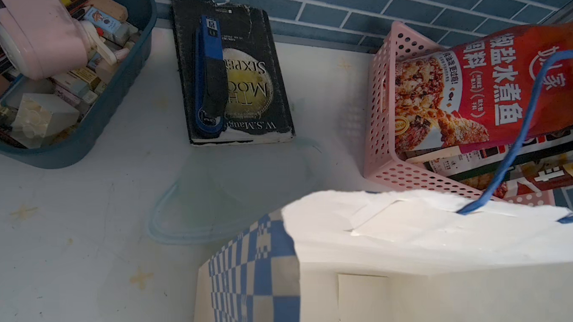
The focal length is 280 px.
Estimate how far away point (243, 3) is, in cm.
44.4
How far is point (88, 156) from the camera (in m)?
0.33
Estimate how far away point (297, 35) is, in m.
0.52
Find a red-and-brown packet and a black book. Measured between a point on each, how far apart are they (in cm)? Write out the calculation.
Red-and-brown packet: at (464, 88), depth ≈ 41.8 cm
Black book: at (241, 105), depth ≈ 40.1 cm
Difference across the image ≈ 32.8 cm
Depth difference = 41.8 − 40.1 = 1.7 cm
Straight-line distance = √(difference across the image² + depth difference²) = √(32.8² + 1.7²) = 32.8 cm
